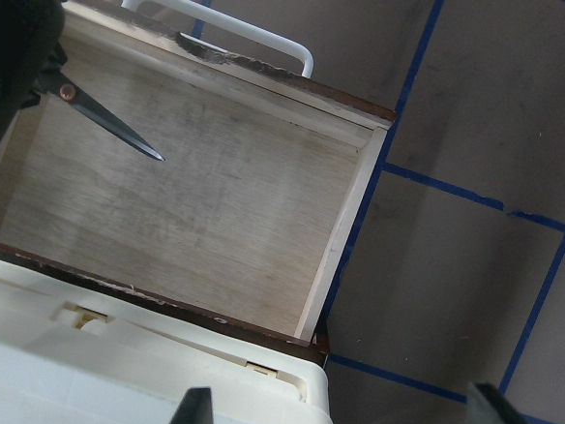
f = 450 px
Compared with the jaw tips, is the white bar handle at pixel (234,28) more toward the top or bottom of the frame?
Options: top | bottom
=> top
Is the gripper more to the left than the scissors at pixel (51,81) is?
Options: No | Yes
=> No
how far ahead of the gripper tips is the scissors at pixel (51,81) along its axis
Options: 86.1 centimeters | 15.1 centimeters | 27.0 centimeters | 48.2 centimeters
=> 15.1 centimeters
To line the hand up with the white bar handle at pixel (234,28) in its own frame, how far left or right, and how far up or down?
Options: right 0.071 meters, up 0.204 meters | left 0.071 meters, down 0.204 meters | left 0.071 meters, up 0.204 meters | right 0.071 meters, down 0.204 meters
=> left 0.071 meters, up 0.204 meters
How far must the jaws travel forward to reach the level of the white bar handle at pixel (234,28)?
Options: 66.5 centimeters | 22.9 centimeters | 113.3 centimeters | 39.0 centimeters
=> 22.9 centimeters
